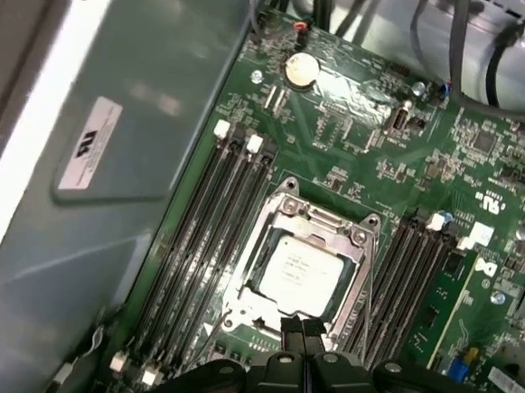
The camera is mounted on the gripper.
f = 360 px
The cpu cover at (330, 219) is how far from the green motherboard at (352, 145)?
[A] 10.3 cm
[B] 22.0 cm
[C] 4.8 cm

[C]

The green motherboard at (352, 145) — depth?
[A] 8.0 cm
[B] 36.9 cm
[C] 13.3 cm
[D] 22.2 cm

[D]

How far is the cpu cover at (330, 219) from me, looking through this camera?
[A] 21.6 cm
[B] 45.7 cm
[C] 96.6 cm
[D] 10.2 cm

[A]

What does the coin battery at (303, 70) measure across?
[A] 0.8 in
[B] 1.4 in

[A]

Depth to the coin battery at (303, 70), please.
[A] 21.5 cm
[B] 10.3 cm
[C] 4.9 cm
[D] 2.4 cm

[A]

